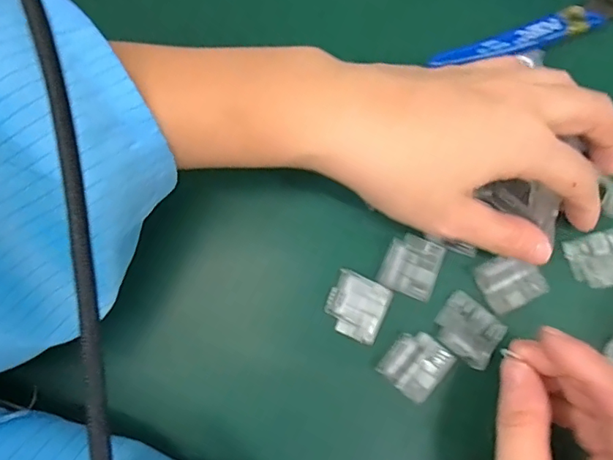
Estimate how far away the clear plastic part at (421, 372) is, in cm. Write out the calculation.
Edges: (435, 339), (395, 388)
True size ≈ 2.9 cm
Size in the image = √((435 - 395)² + (388 - 339)²) = 63 px
Focal length ≈ 500 px
Distance = focal length · true size / size in the image = 500 · 2.9 / 63 = 23.0 cm
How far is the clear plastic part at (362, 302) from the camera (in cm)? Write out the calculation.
Edges: (329, 293), (383, 320)
True size ≈ 2.9 cm
Size in the image = √((383 - 329)² + (320 - 293)²) = 60 px
Distance = focal length · true size / size in the image = 500 · 2.9 / 60 = 24.2 cm
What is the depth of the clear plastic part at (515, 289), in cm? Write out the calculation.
Edges: (484, 297), (538, 267)
True size ≈ 3.0 cm
Size in the image = √((538 - 484)² + (297 - 267)²) = 62 px
Distance = focal length · true size / size in the image = 500 · 3.0 / 62 = 24.2 cm
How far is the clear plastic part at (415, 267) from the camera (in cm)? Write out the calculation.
Edges: (422, 238), (401, 293)
True size ≈ 2.9 cm
Size in the image = √((422 - 401)² + (293 - 238)²) = 59 px
Distance = focal length · true size / size in the image = 500 · 2.9 / 59 = 24.6 cm
